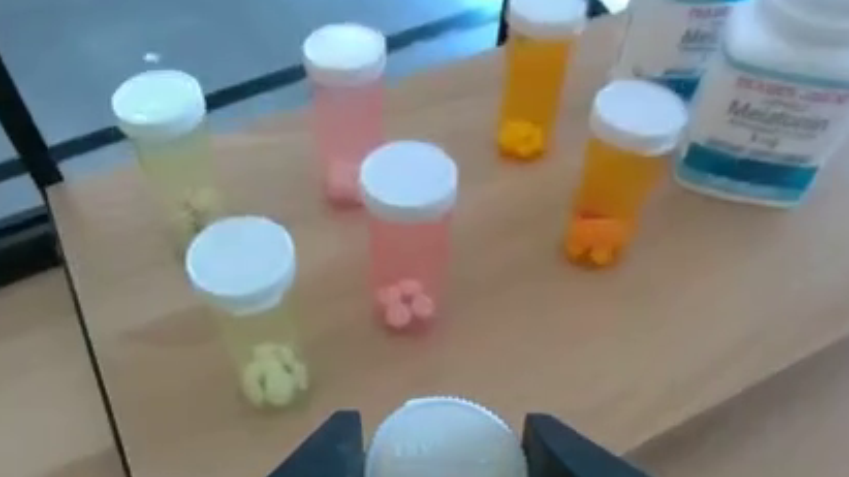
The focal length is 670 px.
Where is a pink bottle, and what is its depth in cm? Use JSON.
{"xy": [407, 170], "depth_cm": 18.3}
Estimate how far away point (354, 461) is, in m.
0.090
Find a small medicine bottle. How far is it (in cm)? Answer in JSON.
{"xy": [242, 250], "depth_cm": 16.4}
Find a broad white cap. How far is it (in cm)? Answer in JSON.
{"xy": [445, 463], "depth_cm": 10.6}
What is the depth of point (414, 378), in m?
0.217
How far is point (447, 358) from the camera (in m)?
0.221
